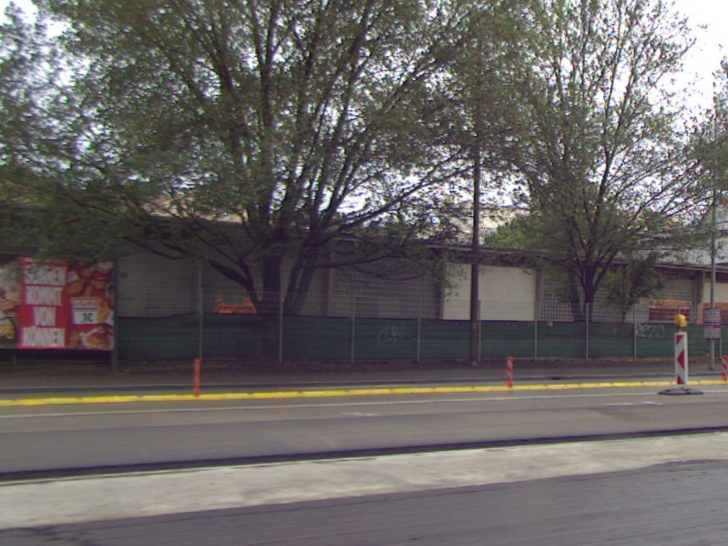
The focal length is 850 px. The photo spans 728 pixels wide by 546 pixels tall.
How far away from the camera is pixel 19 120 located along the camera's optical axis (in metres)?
22.0

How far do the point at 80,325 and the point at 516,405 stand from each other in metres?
16.3

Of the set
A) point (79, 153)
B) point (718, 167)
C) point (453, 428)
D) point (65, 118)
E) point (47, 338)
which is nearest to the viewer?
point (453, 428)

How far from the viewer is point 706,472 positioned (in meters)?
8.16

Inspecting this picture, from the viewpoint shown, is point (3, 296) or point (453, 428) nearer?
point (453, 428)

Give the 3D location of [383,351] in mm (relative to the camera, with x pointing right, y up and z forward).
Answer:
(749, -2625, 29283)

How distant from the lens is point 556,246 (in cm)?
3504

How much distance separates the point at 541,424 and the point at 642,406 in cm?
270

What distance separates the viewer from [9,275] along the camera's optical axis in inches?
962

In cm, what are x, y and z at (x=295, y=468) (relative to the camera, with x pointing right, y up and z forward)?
(-66, -187, 843)

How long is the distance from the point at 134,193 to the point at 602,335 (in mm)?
18347

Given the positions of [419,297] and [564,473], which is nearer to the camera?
[564,473]

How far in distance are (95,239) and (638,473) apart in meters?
17.3

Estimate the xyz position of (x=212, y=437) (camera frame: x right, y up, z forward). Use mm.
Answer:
(-1633, -1739, 9453)

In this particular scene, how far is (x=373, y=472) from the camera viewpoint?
27.2ft

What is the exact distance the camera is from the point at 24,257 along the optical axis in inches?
968

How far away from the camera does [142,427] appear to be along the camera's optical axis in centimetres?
1004

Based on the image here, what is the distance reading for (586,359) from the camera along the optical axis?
31.1m

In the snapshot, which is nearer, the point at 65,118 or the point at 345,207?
the point at 65,118

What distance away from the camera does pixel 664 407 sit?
41.5 ft

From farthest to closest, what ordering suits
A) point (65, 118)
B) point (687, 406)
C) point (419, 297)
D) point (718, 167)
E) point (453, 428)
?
point (419, 297) → point (718, 167) → point (65, 118) → point (687, 406) → point (453, 428)

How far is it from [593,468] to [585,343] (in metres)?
25.4

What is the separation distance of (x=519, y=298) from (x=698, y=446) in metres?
34.9
